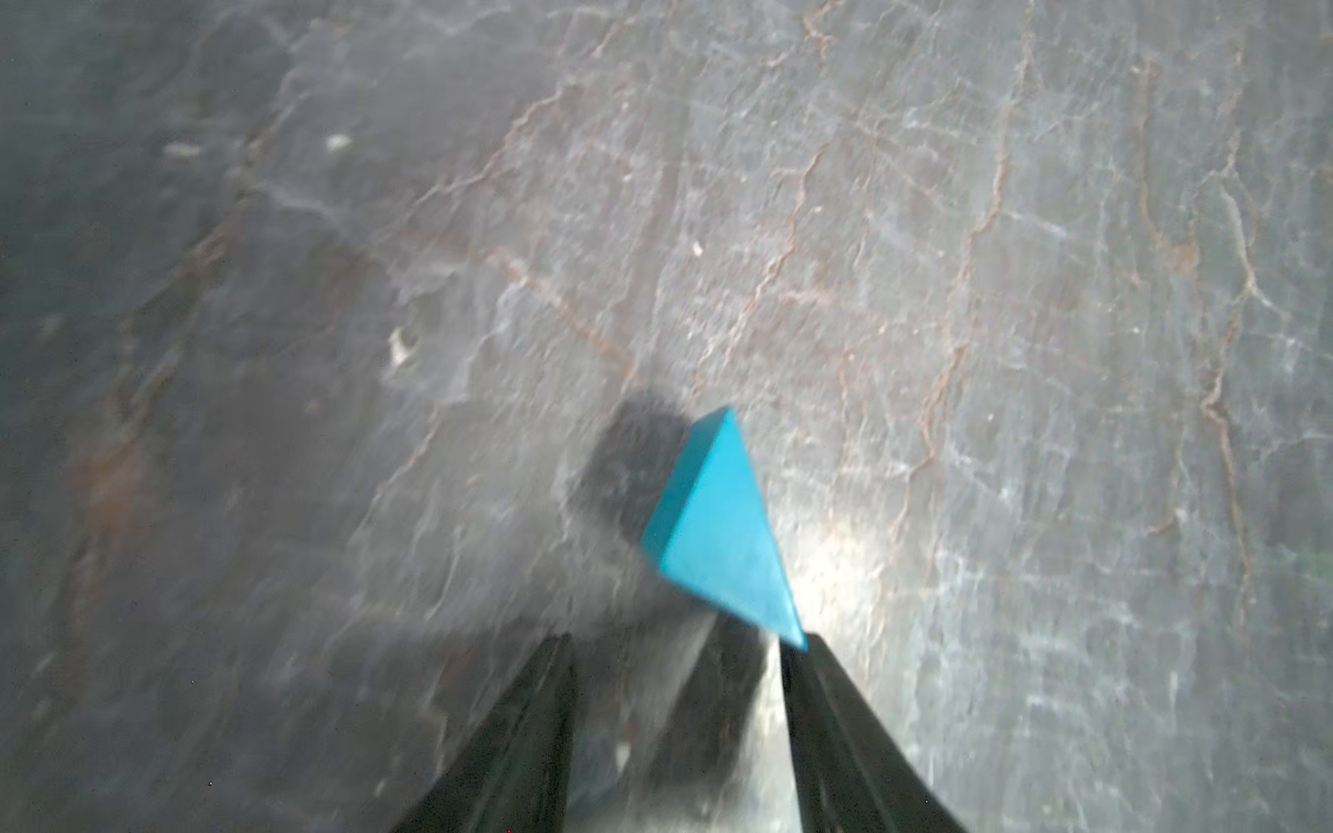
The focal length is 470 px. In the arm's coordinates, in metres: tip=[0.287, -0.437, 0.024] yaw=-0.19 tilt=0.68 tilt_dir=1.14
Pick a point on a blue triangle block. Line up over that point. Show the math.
Blue triangle block: at (721, 533)
Where the gripper would land: (667, 657)
Error right in the picture ≈ 0.006 m
Error up in the picture ≈ 0.026 m
Picture right, in the arm's axes = (cos(yaw), sin(yaw)) = (cos(-0.19), sin(-0.19)) = (0.982, -0.189)
Picture up, in the arm's axes = (-sin(yaw), cos(yaw)) = (0.189, 0.982)
Move = error right * picture right + error up * picture up = 0.006 * (0.982, -0.189) + 0.026 * (0.189, 0.982) = (0.011, 0.024) m
Goal = tip + move = (0.287, -0.437) + (0.011, 0.024) = (0.298, -0.413) m
Distance to move = sqrt(0.011^2 + 0.024^2) = 0.026 m
Lined up before the move (within 0.02 m)? 0.026 >= 0.02, so no
